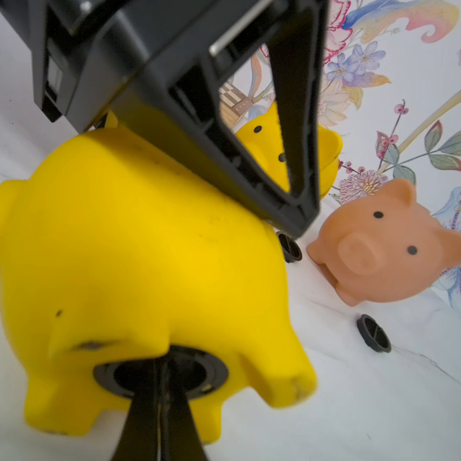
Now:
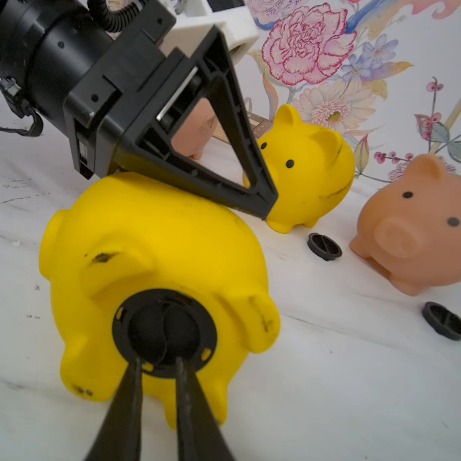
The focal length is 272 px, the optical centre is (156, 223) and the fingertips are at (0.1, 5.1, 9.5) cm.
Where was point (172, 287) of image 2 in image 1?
[185, 345]
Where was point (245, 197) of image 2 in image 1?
[284, 207]
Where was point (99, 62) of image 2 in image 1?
out of view
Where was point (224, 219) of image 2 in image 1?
[257, 238]
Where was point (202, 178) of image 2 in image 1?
[243, 171]
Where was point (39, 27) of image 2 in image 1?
out of view
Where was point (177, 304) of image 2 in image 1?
[185, 354]
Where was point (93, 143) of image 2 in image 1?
[77, 67]
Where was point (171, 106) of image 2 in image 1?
[236, 35]
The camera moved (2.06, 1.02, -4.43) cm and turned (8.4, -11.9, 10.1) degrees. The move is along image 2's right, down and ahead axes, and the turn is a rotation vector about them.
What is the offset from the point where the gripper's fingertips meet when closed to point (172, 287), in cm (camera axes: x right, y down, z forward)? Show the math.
Same point in image 1: (185, 345)
Lens distortion: small
Corrected for the turn = (185, 345) rotated by (-8.4, 11.9, -10.1) degrees = (278, 392)
Disparity in x = 278 − 172 = 106 px
Pixels from centre = 278 − 156 = 122 px
Depth = (focal length × move right − pixels from centre × move ahead) ÷ disparity = (272 × 2.06 − 122 × (-4.43)) ÷ 106 = (560.32 − (-540.46)) ÷ 106 = 1100.78 ÷ 106 = 10.4 cm
Right of the camera = (x − centre x) × depth ÷ focal length = (172 − 156) × 10.4 ÷ 272 = 0.6 cm
Down from the camera = (y − centre y) × depth ÷ focal length = (287 − 223) × 10.4 ÷ 272 = 2.4 cm
From the fingertips = (right, down, depth) − fingertips = (0.6, 2.4, 10.4) − (0.1, 5.1, 9.5) = (0.5, -2.7, 0.9) cm
Between the fingers? no
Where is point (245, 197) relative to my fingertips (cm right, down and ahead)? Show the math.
Same point in image 1: (284, 207)
Lens distortion: small
Corrected for the turn = (284, 207) rotated by (-8.4, 11.9, -10.1) degrees = (359, 217)
Disparity in x = 359 − 245 = 114 px
Pixels from centre = 359 − 156 = 203 px
Depth = (focal length × move right − pixels from centre × move ahead) ÷ disparity = (272 × 2.06 − 203 × (-4.43)) ÷ 114 = (560.32 − (-899.29)) ÷ 114 = 1459.61 ÷ 114 = 12.8 cm
Right of the camera = (x − centre x) × depth ÷ focal length = (245 − 156) × 12.8 ÷ 272 = 4.2 cm
Down from the camera = (y − centre y) × depth ÷ focal length = (197 − 223) × 12.8 ÷ 272 = -1.2 cm
From the fingertips = (right, down, depth) − fingertips = (4.2, -1.2, 12.8) − (0.1, 5.1, 9.5) = (4.1, -6.3, 3.3) cm
Between the fingers? no
